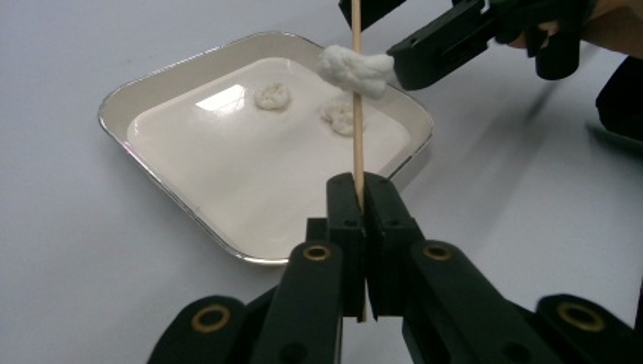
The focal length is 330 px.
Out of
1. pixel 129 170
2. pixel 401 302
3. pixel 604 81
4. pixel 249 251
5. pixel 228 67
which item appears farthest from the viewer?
pixel 604 81

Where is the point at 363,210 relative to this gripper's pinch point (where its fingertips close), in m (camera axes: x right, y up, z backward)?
(0.001, -0.001, 0.020)

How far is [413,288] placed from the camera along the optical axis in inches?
2.69

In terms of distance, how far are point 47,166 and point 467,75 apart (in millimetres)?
298

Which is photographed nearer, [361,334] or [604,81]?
[361,334]

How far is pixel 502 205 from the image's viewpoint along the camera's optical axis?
0.186 metres

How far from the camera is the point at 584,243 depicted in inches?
6.87

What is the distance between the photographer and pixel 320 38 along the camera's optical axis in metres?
0.288

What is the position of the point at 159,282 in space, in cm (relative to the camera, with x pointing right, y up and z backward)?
(-6.7, -4.2, -13.6)

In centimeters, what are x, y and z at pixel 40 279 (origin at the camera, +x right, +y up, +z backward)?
(-11.3, -4.0, -13.2)

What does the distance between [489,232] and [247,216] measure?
0.125 metres

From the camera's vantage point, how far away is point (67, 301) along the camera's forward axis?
0.418 feet

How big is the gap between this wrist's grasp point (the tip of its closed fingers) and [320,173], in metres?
0.072

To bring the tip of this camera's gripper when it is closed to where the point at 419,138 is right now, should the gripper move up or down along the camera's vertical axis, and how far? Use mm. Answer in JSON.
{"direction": "up", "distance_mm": 33}

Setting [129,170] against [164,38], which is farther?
[164,38]

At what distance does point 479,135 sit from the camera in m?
0.224

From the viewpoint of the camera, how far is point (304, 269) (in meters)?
0.065

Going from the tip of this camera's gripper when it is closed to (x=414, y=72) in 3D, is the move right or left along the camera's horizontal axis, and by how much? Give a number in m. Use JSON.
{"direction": "right", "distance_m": 0.030}

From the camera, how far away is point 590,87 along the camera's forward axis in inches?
11.31

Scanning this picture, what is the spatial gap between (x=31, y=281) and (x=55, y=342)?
0.030m

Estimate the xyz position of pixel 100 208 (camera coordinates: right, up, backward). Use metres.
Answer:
(-0.105, -0.013, -0.155)

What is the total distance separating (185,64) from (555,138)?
0.259m

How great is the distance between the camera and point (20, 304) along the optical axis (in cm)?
12.5

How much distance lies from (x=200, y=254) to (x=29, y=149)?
0.115 m

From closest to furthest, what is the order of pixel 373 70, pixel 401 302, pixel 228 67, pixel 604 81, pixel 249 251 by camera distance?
1. pixel 401 302
2. pixel 373 70
3. pixel 249 251
4. pixel 228 67
5. pixel 604 81

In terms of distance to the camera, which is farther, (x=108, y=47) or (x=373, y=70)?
(x=108, y=47)
